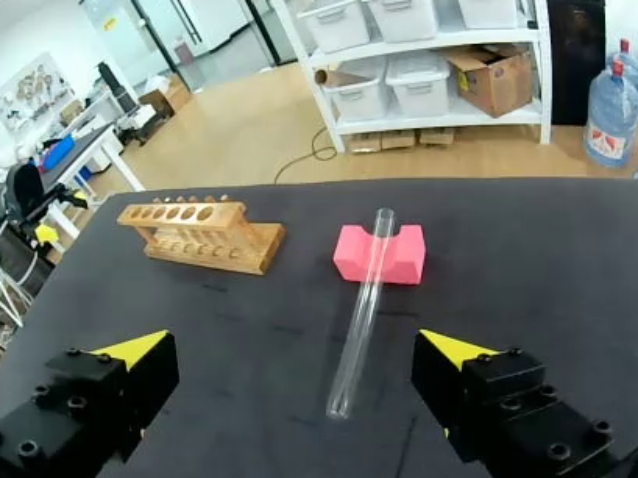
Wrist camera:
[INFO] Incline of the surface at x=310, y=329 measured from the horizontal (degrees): 0°
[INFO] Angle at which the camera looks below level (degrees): 45°
